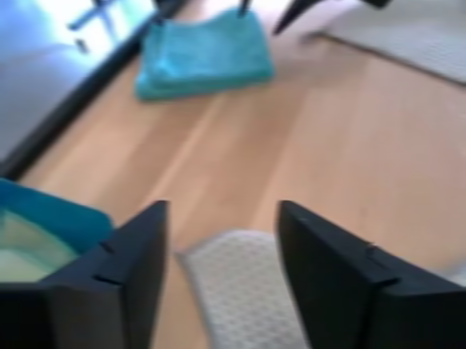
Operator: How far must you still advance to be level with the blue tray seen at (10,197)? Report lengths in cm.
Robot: 14.6 cm
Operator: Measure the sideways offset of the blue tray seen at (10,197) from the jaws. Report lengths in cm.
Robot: Left 15.5 cm
